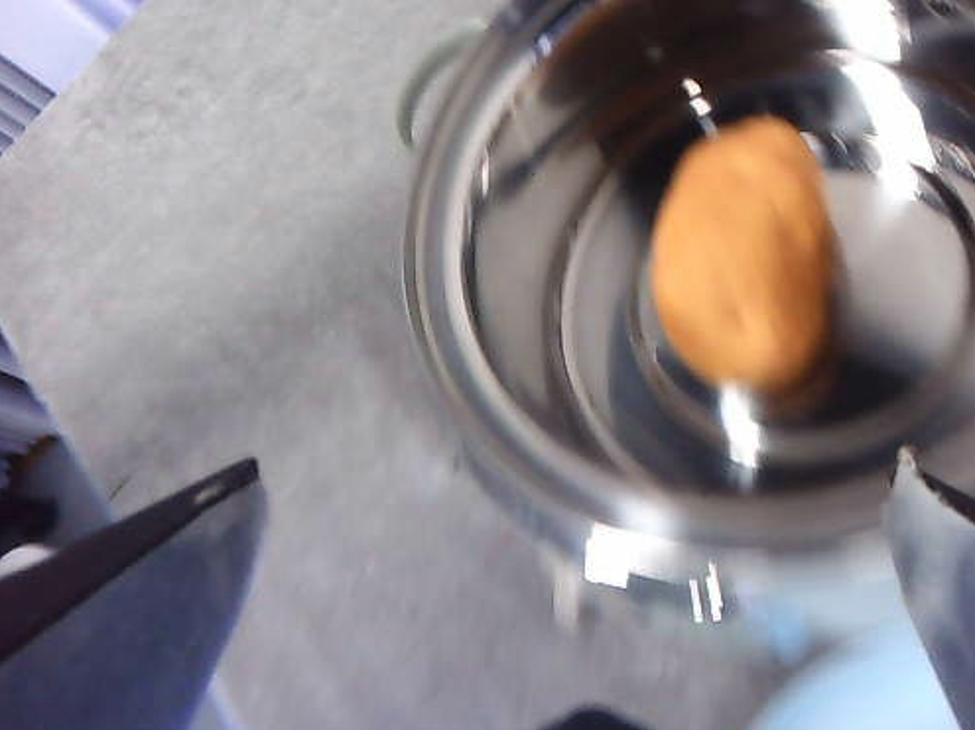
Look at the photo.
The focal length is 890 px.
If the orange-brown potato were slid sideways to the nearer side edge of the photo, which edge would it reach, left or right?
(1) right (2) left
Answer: 1
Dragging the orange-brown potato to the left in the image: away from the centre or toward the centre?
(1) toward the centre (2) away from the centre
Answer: 1
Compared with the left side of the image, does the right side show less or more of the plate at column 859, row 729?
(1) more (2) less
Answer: 1
